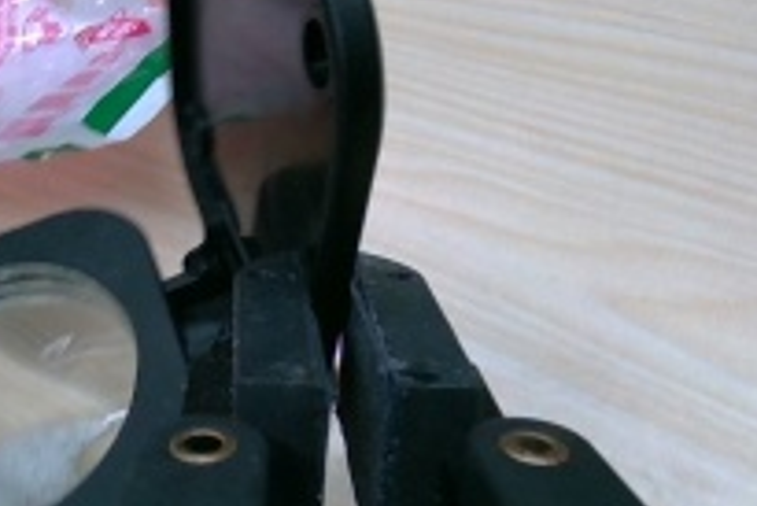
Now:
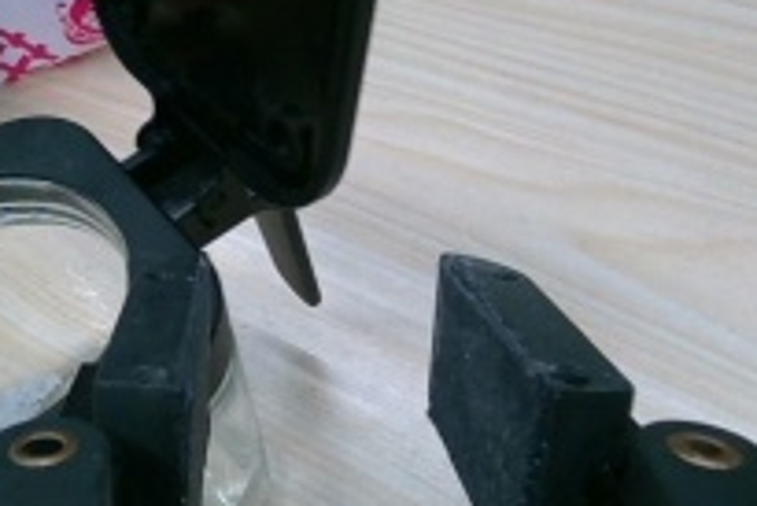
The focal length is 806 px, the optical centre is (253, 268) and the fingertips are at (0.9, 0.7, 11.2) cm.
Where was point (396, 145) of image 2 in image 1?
[427, 204]
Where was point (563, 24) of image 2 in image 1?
[588, 77]
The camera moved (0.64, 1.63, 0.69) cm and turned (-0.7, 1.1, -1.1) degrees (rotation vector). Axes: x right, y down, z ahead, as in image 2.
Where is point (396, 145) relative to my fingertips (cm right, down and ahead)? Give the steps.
Match in image 1: (427, 204)
Lens distortion: small
Corrected for the turn = (427, 204) rotated by (0.7, -1.1, 1.1) degrees = (412, 198)
Parallax in y = 198 - 145 = 53 px
Pixels from centre = 198 - 268 = -70 px
Depth = (focal length · move down - pixels from centre · move ahead) / parallax = (806 · 1.63 - (-70) · 0.69) / 53 = (1313.78 - (-48.3)) / 53 = 1362.08 / 53 = 25.7 cm
Right of the camera = (x - centre x) · depth / focal length = (396 - 253) · 25.7 / 806 = 4.6 cm
Down from the camera = (y - centre y) · depth / focal length = (145 - 268) · 25.7 / 806 = -3.9 cm
Offset = (right, down, depth) - fingertips = (4.6, -3.9, 25.7) - (0.9, 0.7, 11.2) = (3.7, -4.6, 14.5) cm
Would closing now pinch that exact spot? no
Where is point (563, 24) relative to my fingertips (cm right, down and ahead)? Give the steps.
Match in image 1: (588, 77)
Lens distortion: small
Corrected for the turn = (588, 77) rotated by (0.7, -1.1, 1.1) degrees = (575, 74)
Parallax in y = 74 - 24 = 50 px
Pixels from centre = 74 - 268 = -194 px
Depth = (focal length · move down - pixels from centre · move ahead) / parallax = (806 · 1.63 - (-194) · 0.69) / 50 = (1313.78 - (-133.86)) / 50 = 1447.64 / 50 = 29.0 cm
Right of the camera = (x - centre x) · depth / focal length = (563 - 253) · 29.0 / 806 = 11.2 cm
Down from the camera = (y - centre y) · depth / focal length = (24 - 268) · 29.0 / 806 = -8.8 cm
Offset = (right, down, depth) - fingertips = (11.2, -8.8, 29.0) - (0.9, 0.7, 11.2) = (10.3, -9.5, 17.8) cm
Would closing now pinch that exact spot? no
